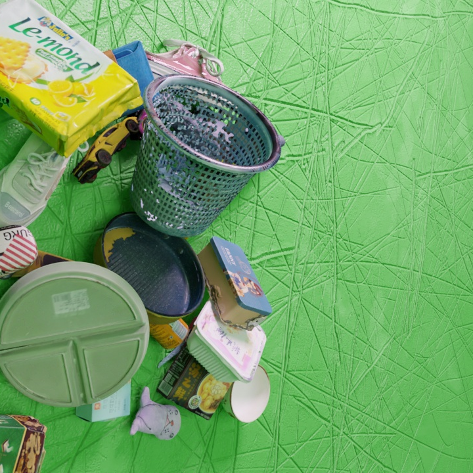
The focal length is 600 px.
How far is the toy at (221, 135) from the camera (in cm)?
112.5
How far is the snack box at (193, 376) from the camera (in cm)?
109.5
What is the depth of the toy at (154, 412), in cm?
105.1
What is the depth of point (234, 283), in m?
1.066
